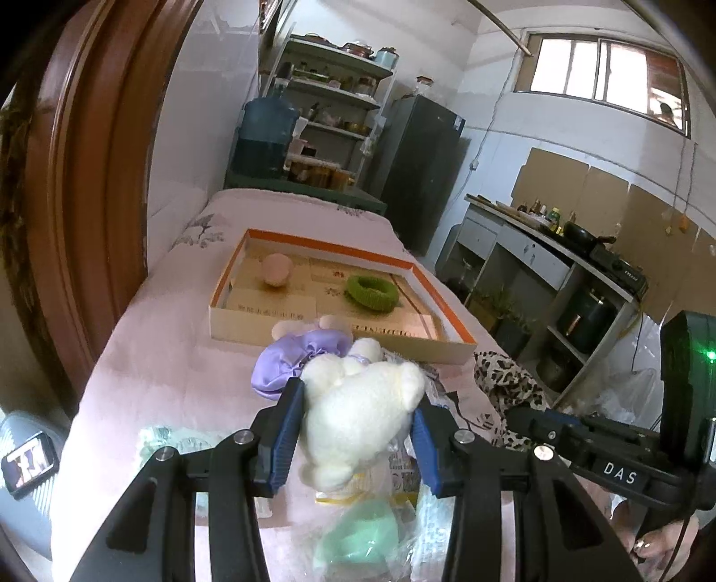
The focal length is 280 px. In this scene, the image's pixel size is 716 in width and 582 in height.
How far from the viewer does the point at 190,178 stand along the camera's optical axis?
419 millimetres

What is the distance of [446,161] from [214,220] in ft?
7.83

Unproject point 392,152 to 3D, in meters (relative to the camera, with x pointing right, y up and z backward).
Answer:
(0.319, 1.364, -2.051)

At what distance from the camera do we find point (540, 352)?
3.965 feet

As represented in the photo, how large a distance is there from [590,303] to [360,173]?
7.022ft

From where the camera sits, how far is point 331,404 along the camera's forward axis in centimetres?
9.7

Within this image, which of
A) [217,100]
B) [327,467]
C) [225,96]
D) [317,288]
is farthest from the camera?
[225,96]

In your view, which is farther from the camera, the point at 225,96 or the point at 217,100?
the point at 225,96

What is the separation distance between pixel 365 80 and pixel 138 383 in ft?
9.25

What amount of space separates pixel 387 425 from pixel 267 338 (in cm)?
17.6

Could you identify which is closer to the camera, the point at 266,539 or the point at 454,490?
the point at 454,490

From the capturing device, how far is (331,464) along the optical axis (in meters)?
0.09

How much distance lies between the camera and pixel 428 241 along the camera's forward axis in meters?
2.68

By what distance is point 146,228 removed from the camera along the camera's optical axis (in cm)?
25.2

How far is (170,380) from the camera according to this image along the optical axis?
0.18 metres

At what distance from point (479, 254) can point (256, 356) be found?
1566 millimetres

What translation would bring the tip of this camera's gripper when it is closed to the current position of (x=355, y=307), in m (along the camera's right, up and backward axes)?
(0.001, 0.041, -0.217)

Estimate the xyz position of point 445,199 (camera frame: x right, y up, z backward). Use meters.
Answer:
(0.881, 1.110, -2.436)

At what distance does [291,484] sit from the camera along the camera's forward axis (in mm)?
147

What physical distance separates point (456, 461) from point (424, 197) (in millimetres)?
2626

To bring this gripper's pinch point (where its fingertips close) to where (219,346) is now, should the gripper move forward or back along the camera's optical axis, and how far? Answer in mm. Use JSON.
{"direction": "forward", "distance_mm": 94}

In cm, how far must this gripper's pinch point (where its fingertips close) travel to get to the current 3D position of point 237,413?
10.5

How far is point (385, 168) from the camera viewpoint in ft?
7.04

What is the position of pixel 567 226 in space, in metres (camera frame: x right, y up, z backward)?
(1.114, 0.452, -1.068)

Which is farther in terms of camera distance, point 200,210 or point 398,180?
point 398,180

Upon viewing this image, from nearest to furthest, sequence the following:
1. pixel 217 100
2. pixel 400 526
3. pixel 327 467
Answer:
1. pixel 327 467
2. pixel 400 526
3. pixel 217 100

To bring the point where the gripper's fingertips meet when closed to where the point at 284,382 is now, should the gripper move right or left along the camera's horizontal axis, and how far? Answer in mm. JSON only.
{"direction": "left", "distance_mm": 34}
